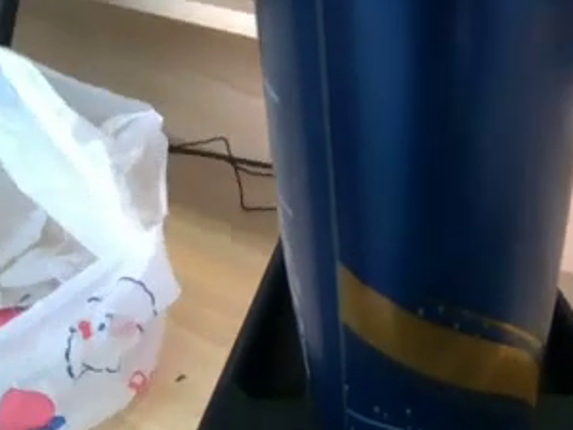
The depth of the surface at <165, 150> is 448 millimeters.
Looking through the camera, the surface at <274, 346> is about 89 millimeters away.
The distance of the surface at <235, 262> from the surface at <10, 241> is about 170 millimeters.
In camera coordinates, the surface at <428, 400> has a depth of 60 millimeters.
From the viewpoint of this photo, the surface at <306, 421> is 76 millimeters away.
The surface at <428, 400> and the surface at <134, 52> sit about 763 millimeters from each other.
